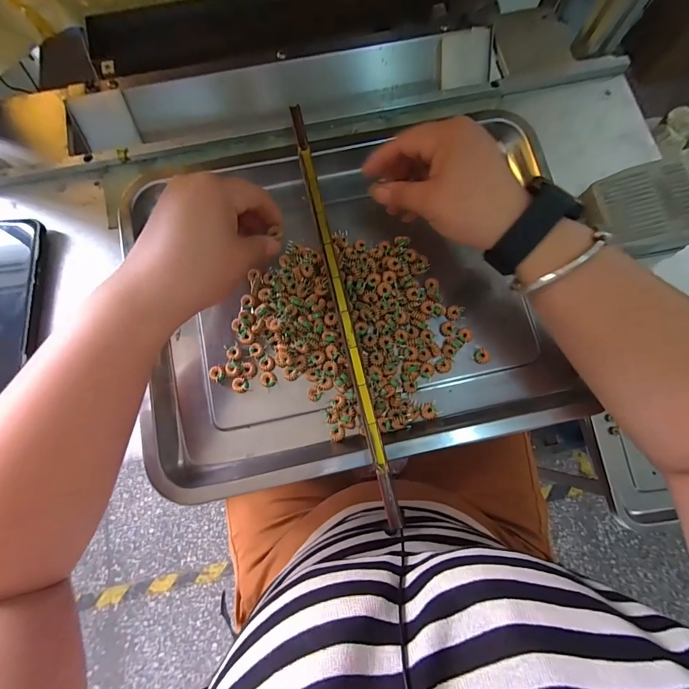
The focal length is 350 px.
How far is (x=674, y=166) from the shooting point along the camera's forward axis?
31.4 cm

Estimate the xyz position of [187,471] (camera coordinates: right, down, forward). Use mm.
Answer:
(-124, 100, 276)

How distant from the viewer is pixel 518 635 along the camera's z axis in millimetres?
163

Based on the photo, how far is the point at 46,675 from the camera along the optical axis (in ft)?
0.543

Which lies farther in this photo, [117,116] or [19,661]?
[117,116]

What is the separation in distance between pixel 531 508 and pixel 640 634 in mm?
306

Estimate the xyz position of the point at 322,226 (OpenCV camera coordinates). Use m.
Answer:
(-0.019, -0.099, 0.296)

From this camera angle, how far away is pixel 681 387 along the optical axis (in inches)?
8.83

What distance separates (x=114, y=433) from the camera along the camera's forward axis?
0.724ft

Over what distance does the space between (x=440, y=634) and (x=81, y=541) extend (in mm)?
220

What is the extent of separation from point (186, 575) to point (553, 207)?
1.275 meters

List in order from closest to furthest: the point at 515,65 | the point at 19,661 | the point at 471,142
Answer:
the point at 19,661 < the point at 471,142 < the point at 515,65

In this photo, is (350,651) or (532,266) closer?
(350,651)

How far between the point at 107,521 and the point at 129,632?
1.034ft

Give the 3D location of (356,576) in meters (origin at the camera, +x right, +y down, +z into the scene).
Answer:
(0.007, 0.134, 0.202)

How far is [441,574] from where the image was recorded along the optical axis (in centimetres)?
19.6

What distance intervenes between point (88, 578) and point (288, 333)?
1.232 meters

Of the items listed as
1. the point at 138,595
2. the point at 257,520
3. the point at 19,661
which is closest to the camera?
the point at 19,661

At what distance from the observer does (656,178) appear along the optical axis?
313 mm

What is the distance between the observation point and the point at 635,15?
1.154m

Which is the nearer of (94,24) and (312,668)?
(312,668)

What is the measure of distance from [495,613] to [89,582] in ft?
4.312

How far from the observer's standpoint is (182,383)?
0.308 m
